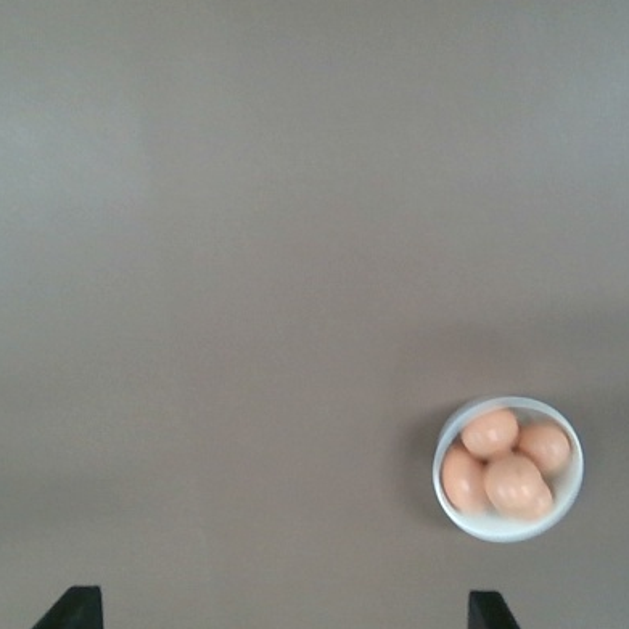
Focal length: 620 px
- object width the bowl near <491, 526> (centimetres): 11.9
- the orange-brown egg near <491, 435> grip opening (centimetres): 4.5
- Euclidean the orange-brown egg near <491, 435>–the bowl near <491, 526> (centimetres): 8.0
